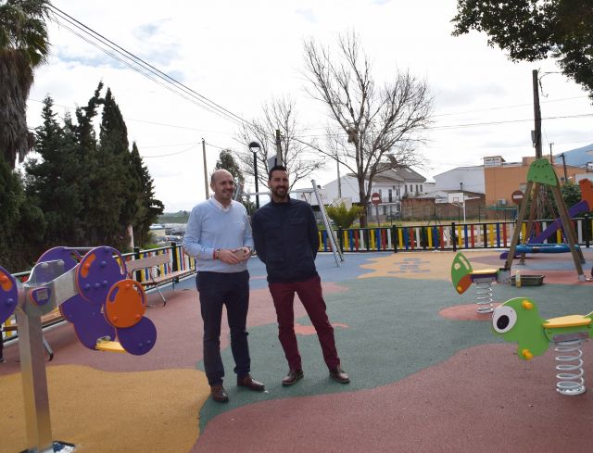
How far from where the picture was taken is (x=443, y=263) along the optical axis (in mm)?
12797

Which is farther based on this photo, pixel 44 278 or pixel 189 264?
pixel 189 264

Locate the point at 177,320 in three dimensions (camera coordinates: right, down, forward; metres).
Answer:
(-1.76, 1.40, 7.79)

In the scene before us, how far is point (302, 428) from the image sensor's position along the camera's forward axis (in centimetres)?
364

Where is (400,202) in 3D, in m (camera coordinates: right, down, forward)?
(11.25, -2.60, 56.81)

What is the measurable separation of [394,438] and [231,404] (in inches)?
55.0

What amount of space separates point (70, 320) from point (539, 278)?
298 inches

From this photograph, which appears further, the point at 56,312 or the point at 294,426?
the point at 56,312

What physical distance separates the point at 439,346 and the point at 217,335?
2472 mm

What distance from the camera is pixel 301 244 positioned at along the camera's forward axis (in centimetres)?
443

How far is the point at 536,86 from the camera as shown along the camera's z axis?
64.8 feet

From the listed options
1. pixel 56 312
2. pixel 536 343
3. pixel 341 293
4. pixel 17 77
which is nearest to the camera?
pixel 536 343

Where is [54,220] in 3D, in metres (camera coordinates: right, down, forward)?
(-8.54, -0.20, 18.55)

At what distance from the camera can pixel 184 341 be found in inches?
257

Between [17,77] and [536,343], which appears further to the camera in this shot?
[17,77]

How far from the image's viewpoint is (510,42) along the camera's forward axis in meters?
8.55

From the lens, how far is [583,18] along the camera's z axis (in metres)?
7.20

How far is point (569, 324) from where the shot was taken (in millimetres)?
3781

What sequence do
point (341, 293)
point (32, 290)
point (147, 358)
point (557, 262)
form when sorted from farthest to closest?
point (557, 262)
point (341, 293)
point (147, 358)
point (32, 290)

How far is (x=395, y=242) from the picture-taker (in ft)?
55.3

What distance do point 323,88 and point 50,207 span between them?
16490mm

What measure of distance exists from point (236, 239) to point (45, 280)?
1461mm

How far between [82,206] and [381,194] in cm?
5310
